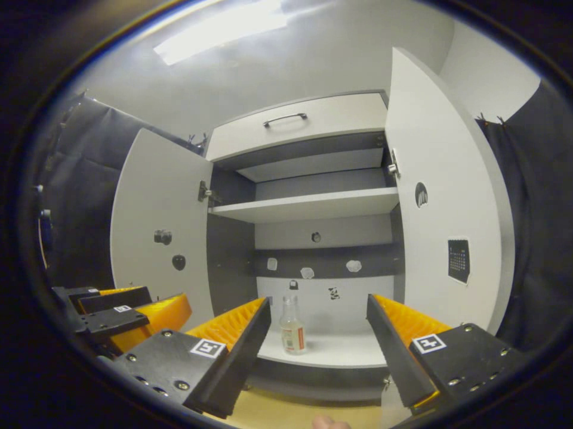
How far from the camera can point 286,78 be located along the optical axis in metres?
1.276

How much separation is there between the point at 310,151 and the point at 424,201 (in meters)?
0.329

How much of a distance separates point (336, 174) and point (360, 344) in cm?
68.1

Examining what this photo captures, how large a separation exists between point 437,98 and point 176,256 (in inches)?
20.53

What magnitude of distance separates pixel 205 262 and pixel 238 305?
23.3 cm

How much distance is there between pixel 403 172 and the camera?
0.901 feet

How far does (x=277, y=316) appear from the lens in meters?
0.680

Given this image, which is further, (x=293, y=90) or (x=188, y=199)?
(x=293, y=90)

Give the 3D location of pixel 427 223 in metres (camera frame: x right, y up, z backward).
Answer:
(0.179, -0.013, -0.196)

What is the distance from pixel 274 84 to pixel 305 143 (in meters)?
1.447

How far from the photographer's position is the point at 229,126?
52.1 cm

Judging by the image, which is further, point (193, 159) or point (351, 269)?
point (351, 269)

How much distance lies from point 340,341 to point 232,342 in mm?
628

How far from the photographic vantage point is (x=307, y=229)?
2.306 ft

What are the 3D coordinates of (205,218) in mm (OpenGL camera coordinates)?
(-220, -11, -485)

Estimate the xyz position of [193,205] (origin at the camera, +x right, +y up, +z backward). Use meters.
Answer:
(-0.237, 0.027, -0.440)

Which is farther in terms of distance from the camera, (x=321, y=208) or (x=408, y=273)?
(x=321, y=208)

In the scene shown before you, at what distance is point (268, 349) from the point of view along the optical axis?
47.9cm

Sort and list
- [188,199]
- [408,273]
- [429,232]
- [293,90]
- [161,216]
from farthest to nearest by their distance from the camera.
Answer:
[293,90] → [188,199] → [161,216] → [408,273] → [429,232]

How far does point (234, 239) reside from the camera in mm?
621

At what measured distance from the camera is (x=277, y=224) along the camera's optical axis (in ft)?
2.460

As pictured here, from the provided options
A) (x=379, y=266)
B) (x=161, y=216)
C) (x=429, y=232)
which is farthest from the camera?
(x=379, y=266)

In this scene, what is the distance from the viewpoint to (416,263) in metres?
0.240
